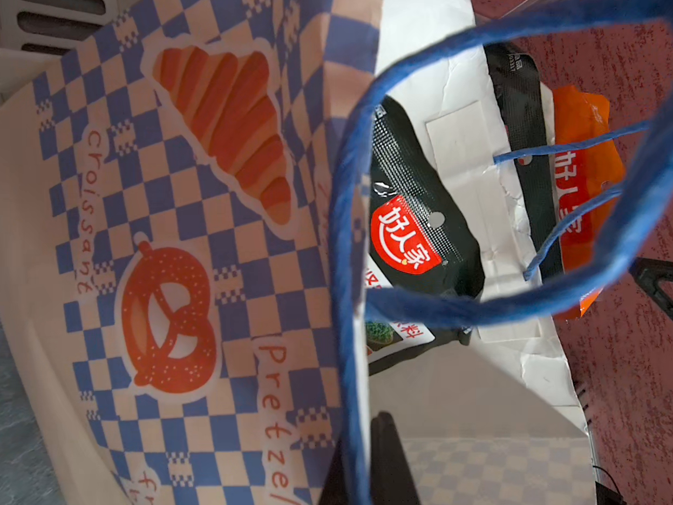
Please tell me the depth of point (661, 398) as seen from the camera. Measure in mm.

around 626 millimetres

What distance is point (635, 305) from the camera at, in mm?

around 635 millimetres

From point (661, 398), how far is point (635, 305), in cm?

around 15.9 centimetres

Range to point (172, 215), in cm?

around 13.6 centimetres

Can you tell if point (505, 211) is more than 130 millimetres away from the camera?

yes

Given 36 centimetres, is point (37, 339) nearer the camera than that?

yes

